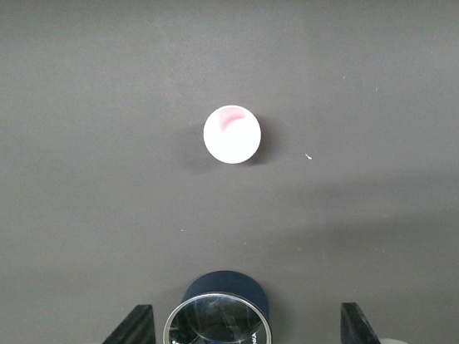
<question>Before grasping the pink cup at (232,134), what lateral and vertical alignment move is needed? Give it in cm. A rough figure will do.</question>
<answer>left by 5 cm, up by 14 cm</answer>
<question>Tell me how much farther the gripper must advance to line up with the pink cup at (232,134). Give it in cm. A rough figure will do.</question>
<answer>35 cm</answer>
